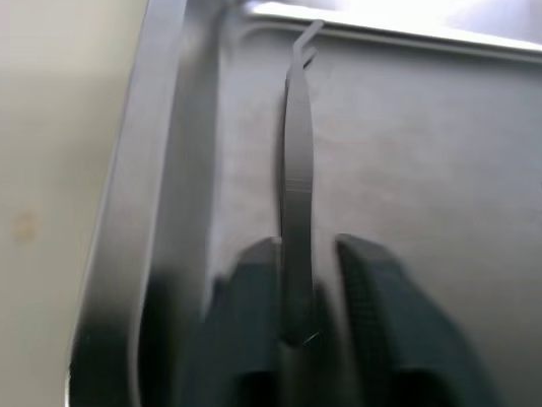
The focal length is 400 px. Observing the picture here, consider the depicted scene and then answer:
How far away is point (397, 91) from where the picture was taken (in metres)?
0.16

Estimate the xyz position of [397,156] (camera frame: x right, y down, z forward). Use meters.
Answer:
(0.044, -0.016, 0.139)

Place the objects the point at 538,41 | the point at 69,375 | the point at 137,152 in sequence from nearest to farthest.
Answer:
the point at 69,375, the point at 137,152, the point at 538,41

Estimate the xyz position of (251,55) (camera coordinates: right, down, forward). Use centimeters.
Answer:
(-0.7, -5.6, 15.1)

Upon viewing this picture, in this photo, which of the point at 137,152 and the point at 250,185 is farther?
the point at 250,185

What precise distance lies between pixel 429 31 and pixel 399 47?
0.054ft

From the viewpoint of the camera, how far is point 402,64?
16.6 cm

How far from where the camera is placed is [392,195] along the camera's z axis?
0.13 metres

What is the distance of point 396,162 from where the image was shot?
0.451 feet

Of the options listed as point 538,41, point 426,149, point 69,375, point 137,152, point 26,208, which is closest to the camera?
point 69,375

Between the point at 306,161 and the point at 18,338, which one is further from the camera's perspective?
the point at 306,161

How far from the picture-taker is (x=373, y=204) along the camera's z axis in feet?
0.41

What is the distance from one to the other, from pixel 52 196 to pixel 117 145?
0.143ft

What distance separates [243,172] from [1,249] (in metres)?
0.07

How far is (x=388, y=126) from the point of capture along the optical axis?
0.480 ft

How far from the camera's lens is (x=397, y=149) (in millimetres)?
141

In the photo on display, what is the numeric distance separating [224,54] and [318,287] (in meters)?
0.09

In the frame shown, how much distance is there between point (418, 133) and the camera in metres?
0.15

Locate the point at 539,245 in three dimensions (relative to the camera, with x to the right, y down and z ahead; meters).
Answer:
(0.087, 0.013, 0.127)

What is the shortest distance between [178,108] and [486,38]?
0.489ft

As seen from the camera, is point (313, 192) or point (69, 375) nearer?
point (69, 375)

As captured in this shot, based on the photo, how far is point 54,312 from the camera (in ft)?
0.33
